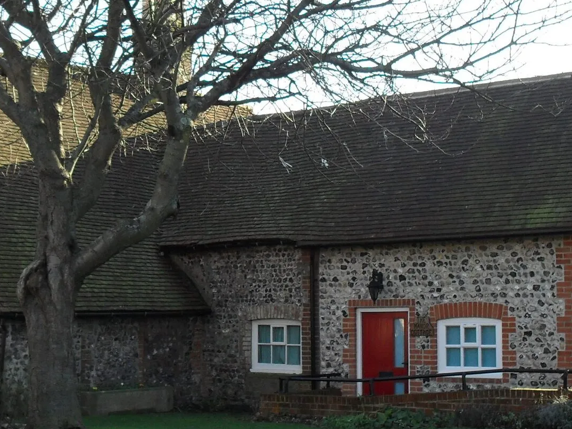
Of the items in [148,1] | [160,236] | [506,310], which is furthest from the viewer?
[160,236]

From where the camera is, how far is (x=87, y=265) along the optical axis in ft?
43.9

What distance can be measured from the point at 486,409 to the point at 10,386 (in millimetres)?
8410

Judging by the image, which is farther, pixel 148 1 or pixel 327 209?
pixel 327 209

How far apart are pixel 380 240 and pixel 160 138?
7.52m

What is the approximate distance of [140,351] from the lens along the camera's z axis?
21.9m

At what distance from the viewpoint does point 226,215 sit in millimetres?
24028

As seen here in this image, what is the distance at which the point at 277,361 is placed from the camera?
2292cm

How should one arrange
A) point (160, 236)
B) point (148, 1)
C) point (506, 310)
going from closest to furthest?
point (148, 1)
point (506, 310)
point (160, 236)

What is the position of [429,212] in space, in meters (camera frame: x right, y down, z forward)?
(2.84, -0.05, 21.17)

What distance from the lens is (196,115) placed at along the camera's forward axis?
13.4m

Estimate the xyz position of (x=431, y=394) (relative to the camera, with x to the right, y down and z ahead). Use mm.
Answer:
(2493, 3093, 18283)

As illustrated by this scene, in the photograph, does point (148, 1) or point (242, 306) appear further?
point (242, 306)

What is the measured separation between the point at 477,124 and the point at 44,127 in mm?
12321

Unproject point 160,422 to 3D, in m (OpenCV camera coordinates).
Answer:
(-2.29, 3.82, 19.02)

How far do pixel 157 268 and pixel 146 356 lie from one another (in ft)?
7.16

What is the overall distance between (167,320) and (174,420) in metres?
3.62

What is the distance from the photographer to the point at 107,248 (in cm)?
1333

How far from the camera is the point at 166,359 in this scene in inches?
894

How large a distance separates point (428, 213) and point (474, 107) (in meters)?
3.67

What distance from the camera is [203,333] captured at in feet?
77.6

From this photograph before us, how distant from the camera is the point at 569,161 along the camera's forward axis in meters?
20.7
